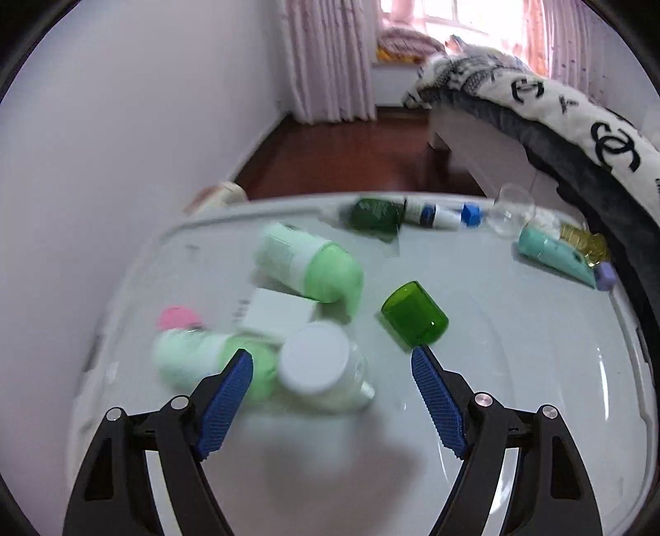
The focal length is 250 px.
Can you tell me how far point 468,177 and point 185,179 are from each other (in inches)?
45.88

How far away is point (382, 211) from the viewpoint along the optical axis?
237 millimetres

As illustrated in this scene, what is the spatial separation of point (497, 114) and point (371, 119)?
1.43m

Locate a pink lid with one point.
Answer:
(180, 318)

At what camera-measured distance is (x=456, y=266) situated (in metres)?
0.22

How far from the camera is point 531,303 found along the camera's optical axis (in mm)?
182

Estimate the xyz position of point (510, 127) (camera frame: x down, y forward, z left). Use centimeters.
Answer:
(-35.3, 37.6, -39.7)

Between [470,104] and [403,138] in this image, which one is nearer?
[470,104]

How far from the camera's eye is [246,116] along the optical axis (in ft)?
3.33

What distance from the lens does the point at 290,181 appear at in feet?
3.61

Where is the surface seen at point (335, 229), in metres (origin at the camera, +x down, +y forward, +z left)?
(-0.058, 0.260, -0.003)

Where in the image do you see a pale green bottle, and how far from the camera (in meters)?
(198, 363), 0.144 meters

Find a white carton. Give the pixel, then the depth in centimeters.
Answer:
(279, 316), 18.1 centimeters

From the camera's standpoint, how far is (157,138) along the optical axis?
483 mm

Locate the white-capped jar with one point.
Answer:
(320, 365)

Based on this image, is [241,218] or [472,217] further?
[241,218]

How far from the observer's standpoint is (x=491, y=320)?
7.09 inches

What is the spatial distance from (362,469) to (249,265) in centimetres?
20.5

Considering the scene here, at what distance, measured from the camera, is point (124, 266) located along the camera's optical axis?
17.19 inches

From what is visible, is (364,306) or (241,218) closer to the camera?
(364,306)

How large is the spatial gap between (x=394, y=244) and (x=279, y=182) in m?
1.02
